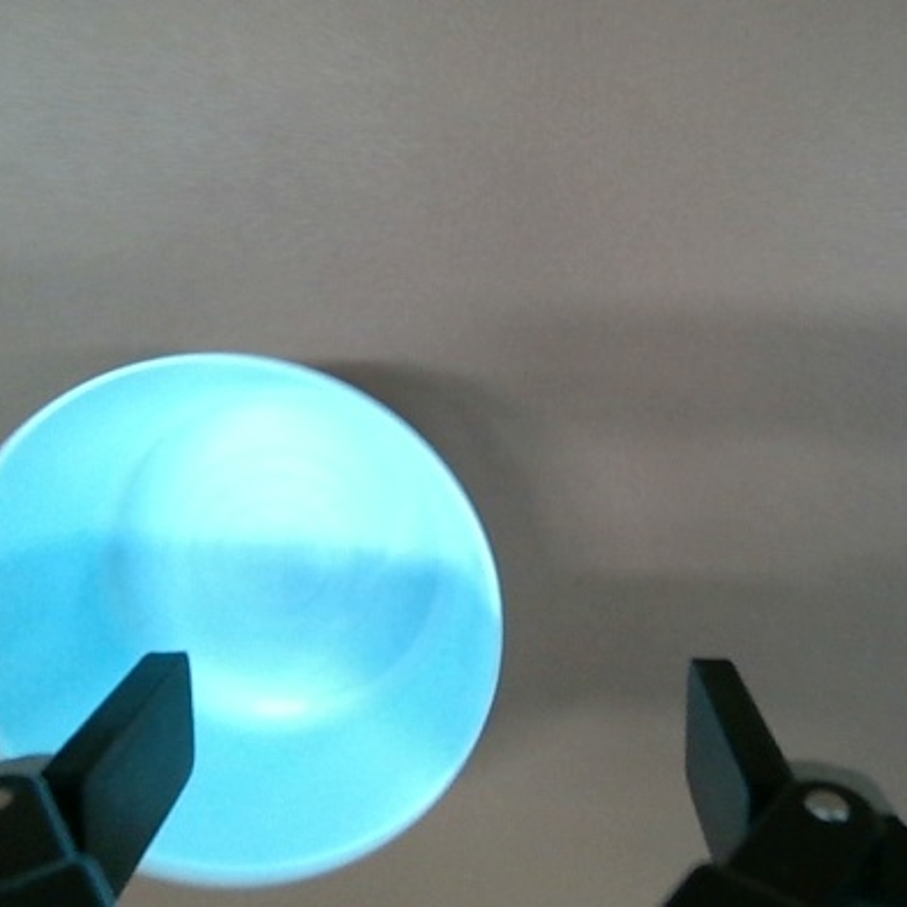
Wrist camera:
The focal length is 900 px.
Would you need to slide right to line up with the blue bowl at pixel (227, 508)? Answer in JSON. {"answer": false}
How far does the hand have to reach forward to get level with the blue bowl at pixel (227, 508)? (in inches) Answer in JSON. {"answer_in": 2.4}
